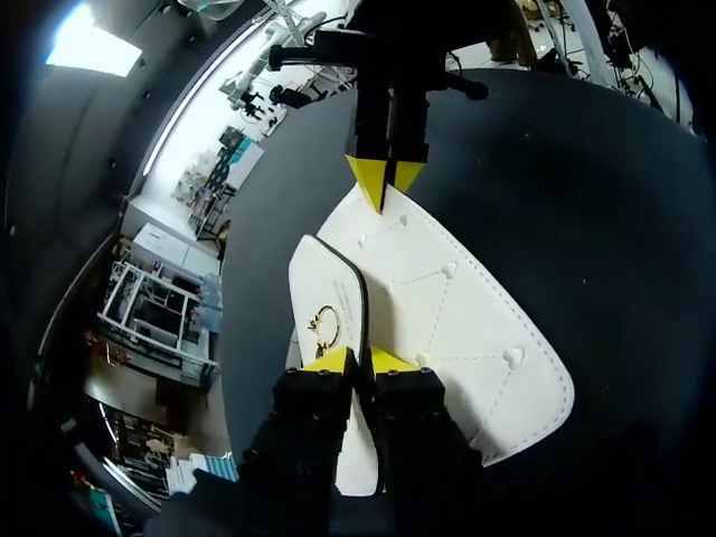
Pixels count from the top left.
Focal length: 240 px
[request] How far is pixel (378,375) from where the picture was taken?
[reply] About 84 millimeters.
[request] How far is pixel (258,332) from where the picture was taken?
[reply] About 336 millimeters.
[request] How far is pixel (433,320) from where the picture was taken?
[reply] About 112 millimeters.
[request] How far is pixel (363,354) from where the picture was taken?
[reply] About 114 millimeters.
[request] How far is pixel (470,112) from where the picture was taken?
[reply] About 205 millimeters.
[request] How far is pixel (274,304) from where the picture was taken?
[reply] About 331 millimeters.
